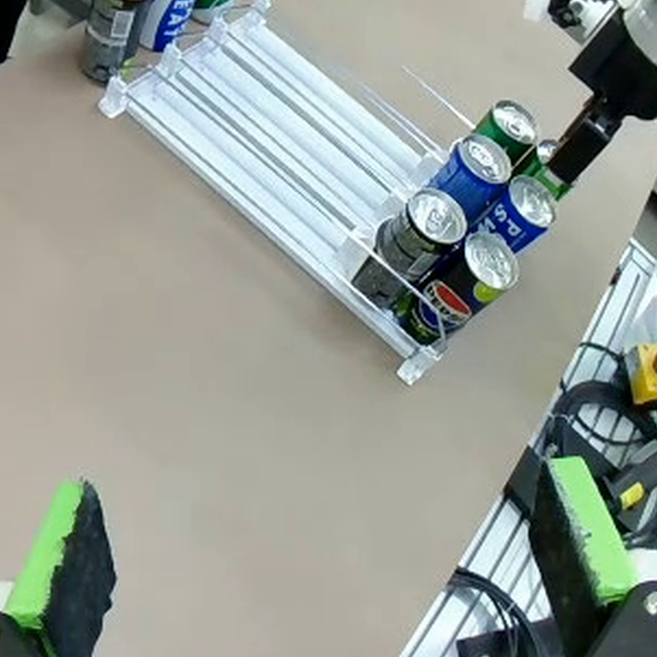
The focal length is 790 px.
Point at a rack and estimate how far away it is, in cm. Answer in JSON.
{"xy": [315, 158], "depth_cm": 76.4}
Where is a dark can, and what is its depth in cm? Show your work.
Location: (422, 234)
Edge pixels: (383, 223), (429, 269)
Span in the image = √((429 - 383)² + (269 - 223)²) = 65 px
Real span ≈ 5.3 cm
Depth = focal length · real span / span in the image = 790 · 5.3 / 65 = 64.4 cm
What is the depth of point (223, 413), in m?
0.602
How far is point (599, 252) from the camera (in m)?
0.863
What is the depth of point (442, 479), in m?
0.638
